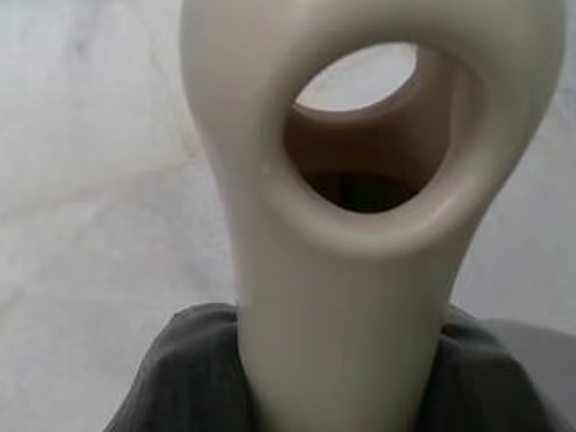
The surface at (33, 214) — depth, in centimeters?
64.3
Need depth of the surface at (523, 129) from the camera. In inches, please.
2.4
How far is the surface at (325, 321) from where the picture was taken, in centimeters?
6.6
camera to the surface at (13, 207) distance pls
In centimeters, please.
64.2
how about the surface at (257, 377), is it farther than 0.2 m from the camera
No.
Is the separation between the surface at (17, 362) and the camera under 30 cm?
No.
